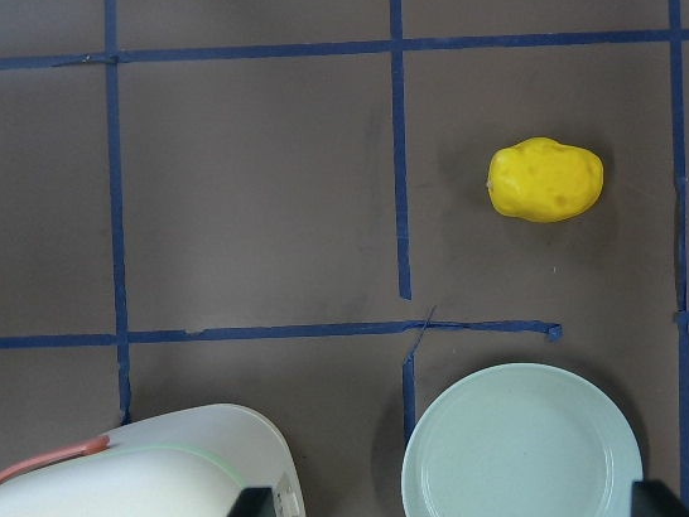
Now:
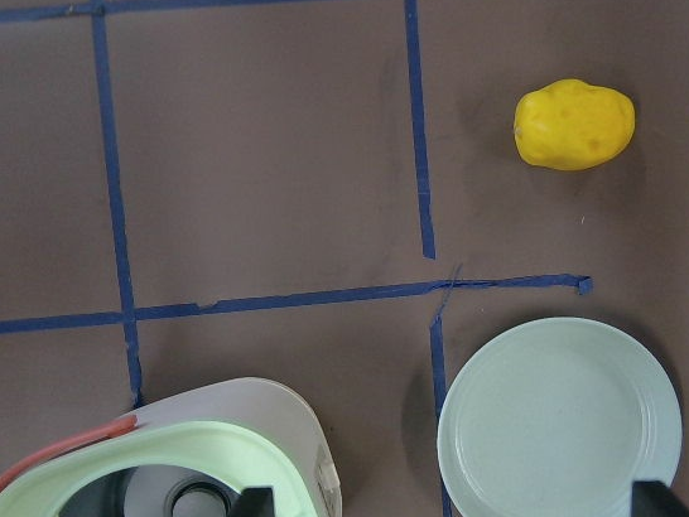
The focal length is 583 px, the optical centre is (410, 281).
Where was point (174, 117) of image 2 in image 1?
[175, 158]
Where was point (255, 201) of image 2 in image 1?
[244, 238]
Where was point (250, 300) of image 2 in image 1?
[234, 330]
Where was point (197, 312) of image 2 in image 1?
[185, 338]
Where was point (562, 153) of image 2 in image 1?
[530, 207]
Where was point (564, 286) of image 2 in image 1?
[534, 332]
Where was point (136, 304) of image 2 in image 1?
[130, 328]
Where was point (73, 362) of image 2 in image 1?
[69, 379]
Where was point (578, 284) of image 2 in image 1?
[548, 331]
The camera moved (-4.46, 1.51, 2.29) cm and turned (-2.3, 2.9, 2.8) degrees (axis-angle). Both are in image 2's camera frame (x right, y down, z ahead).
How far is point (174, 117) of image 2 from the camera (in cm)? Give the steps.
In image 1: (175, 158)
Lens distortion: small
Without the rotation = (175, 158) rotated by (2.3, -2.9, -2.8) degrees = (131, 143)
Parallax in x = 131 - 174 = -43 px
Pixels from centre = 131 - 410 = -279 px
Depth = (focal length * move right - pixels from centre * move ahead) / parallax = (583 * (-4.46) - (-279) * 2.29) / (-43) = (-2600.18 - (-638.91)) / (-43) = -1961.27 / (-43) = 45.6 cm
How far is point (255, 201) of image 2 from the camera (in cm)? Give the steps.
In image 1: (244, 238)
Lens distortion: small
Without the rotation = (244, 238) rotated by (2.3, -2.9, -2.8) degrees = (208, 223)
Parallax in x = 208 - 255 = -47 px
Pixels from centre = 208 - 410 = -202 px
Depth = (focal length * move right - pixels from centre * move ahead) / parallax = (583 * (-4.46) - (-202) * 2.29) / (-47) = (-2600.18 - (-462.58)) / (-47) = -2137.6 / (-47) = 45.5 cm
